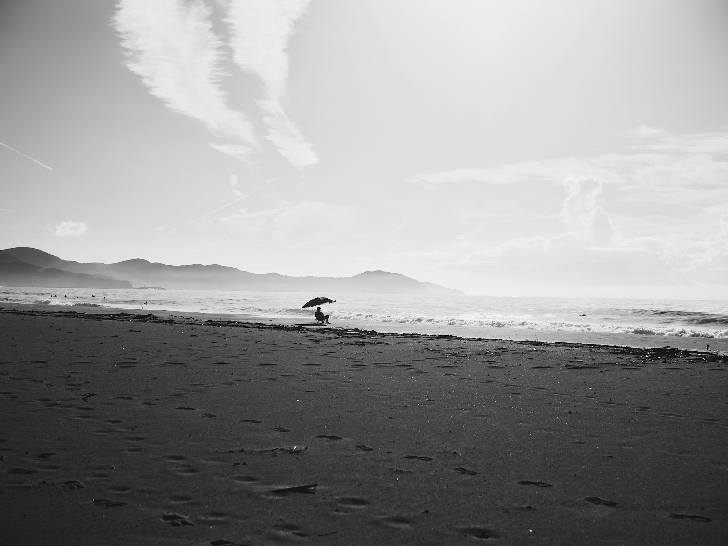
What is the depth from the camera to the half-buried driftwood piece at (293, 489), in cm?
369.1
